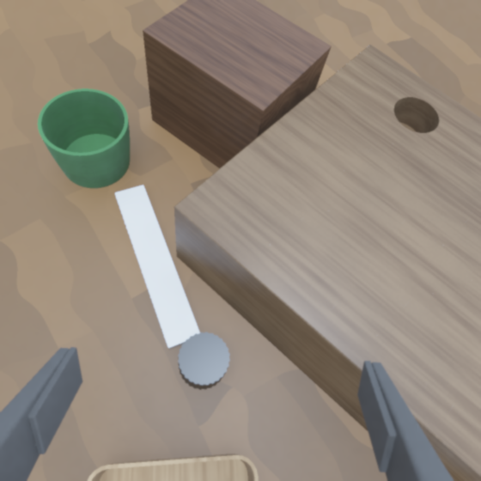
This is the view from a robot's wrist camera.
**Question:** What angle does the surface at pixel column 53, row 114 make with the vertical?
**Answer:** ~3°

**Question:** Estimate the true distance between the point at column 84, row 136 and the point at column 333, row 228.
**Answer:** ~18.0 cm

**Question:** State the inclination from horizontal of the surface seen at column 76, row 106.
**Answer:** ~86°

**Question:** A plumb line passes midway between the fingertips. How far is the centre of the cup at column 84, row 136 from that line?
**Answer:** ~16.4 cm

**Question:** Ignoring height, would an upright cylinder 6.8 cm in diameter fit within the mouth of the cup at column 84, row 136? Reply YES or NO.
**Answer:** NO

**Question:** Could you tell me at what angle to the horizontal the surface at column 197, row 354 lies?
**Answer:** ~0°

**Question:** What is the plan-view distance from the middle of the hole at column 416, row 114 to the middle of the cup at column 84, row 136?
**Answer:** ~19.3 cm

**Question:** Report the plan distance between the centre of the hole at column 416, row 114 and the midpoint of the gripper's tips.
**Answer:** ~18.7 cm

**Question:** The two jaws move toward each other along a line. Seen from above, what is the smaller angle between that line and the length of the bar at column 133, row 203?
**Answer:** ~64°

